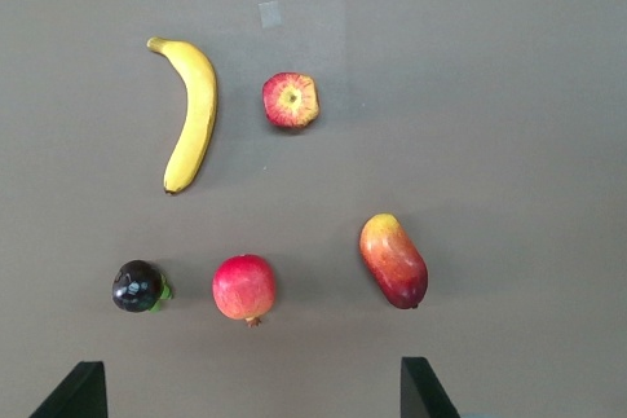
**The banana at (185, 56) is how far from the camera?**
Close to 0.600 m.

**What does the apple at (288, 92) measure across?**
Around 0.062 m across.

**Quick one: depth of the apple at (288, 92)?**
I'd say 0.569 m.

